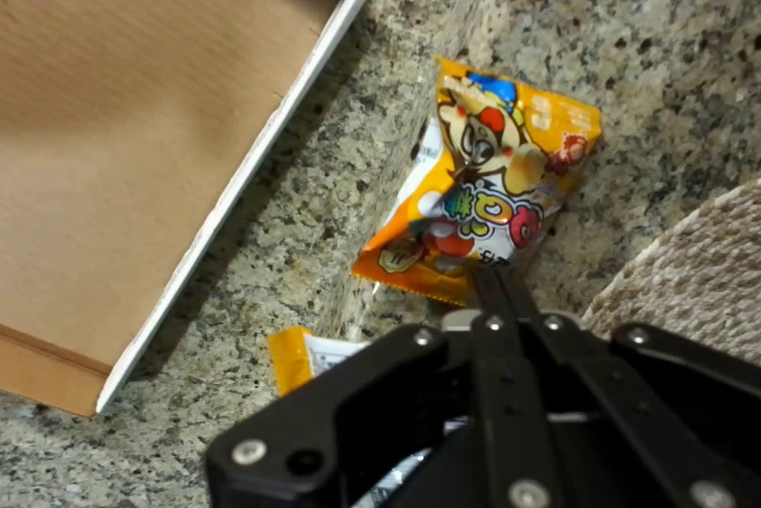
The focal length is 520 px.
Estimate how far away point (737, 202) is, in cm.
28.2
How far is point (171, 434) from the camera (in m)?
0.395
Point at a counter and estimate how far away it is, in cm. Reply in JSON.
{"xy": [726, 77], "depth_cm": 26.0}
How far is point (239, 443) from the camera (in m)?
0.087
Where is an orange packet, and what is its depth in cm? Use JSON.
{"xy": [491, 177], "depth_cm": 22.9}
